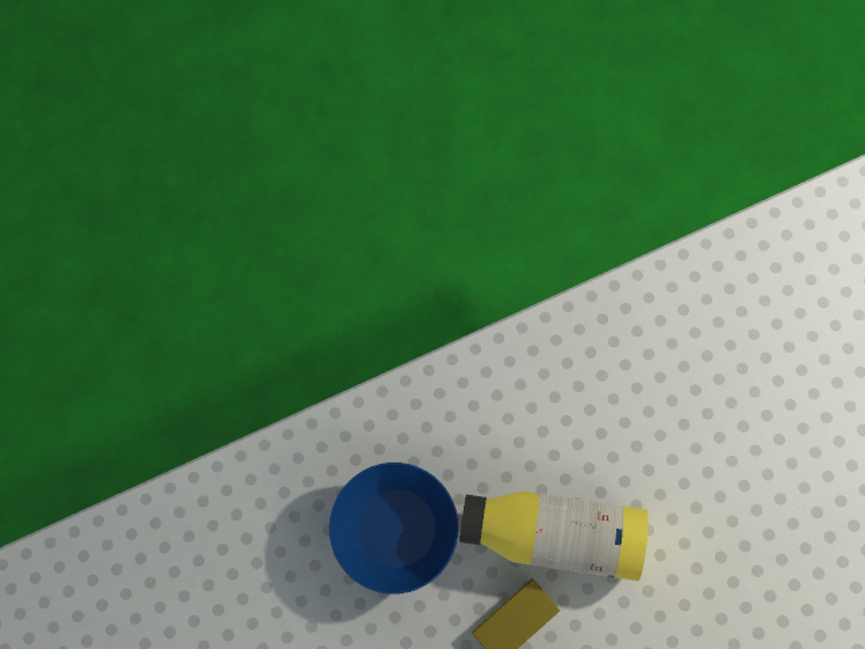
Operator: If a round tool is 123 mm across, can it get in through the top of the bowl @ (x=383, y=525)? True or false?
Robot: False.
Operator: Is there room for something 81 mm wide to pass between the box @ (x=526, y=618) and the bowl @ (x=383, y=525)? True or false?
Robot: False.
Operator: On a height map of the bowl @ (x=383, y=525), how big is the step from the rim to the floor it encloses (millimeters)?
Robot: 25
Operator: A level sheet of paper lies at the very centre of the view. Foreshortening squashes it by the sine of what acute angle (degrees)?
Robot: 79
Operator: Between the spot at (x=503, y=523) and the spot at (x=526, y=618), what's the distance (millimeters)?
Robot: 66
